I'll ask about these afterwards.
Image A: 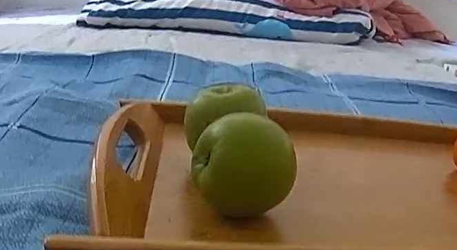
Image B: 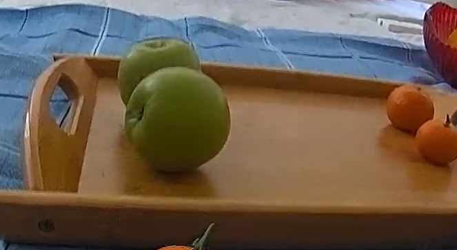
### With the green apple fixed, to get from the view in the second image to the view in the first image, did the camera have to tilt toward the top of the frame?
yes

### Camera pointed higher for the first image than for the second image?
yes

